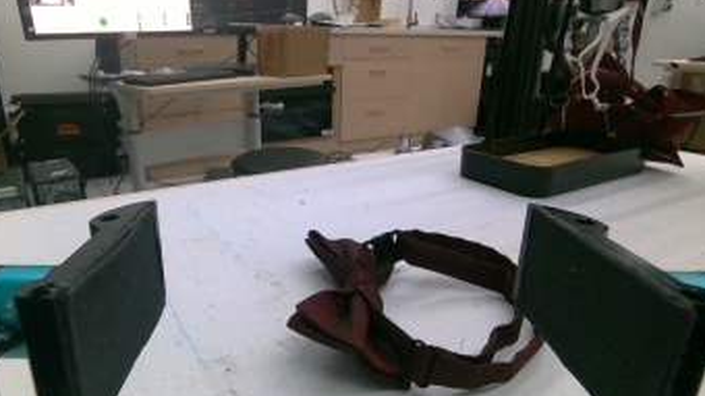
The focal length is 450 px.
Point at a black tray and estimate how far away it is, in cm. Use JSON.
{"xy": [513, 168], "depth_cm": 41.5}
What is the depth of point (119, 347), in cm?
7.6
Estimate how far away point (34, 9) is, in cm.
138.5
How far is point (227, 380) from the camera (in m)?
0.192
